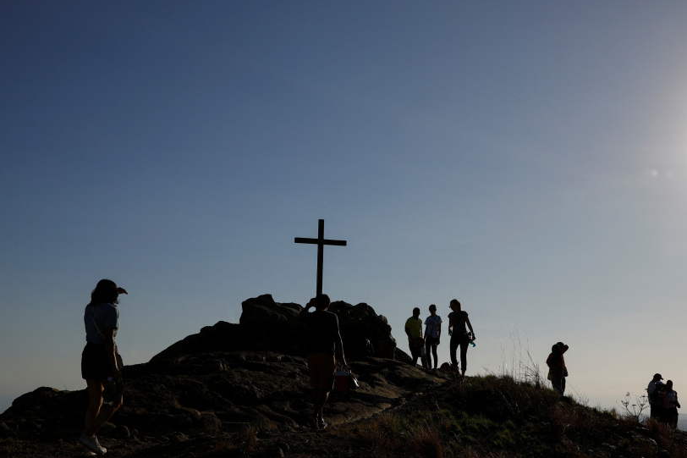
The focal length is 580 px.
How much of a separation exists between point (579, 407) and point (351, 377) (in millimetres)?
5570

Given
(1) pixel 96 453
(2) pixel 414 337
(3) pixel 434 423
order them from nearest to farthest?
(1) pixel 96 453
(3) pixel 434 423
(2) pixel 414 337

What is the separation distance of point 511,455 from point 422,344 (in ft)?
34.2

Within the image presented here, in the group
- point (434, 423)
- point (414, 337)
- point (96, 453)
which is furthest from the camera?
point (414, 337)

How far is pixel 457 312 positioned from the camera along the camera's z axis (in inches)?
578

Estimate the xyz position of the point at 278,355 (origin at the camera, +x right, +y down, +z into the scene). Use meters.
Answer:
(-1.67, 3.29, 15.07)

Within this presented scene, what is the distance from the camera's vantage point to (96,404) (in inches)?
268

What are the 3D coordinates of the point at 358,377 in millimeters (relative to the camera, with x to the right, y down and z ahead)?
(378, 3787, 14603)

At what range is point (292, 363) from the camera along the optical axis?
14.6m

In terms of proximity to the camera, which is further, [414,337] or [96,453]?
[414,337]

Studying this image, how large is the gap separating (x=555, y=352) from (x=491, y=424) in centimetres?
584

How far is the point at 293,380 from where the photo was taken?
13216mm

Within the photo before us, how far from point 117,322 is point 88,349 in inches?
17.1

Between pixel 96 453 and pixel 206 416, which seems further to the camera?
pixel 206 416

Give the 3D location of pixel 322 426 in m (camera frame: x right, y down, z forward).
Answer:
(-0.32, 3.07, 8.91)

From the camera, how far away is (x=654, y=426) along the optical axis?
10.9 metres

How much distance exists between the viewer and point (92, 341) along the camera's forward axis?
6.72 meters

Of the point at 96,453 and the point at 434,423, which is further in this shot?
the point at 434,423

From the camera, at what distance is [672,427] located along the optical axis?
1312 cm

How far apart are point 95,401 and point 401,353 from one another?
14132 millimetres

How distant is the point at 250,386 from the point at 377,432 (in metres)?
4.93

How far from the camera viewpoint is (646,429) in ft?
35.7

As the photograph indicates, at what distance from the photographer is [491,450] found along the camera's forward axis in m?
8.41
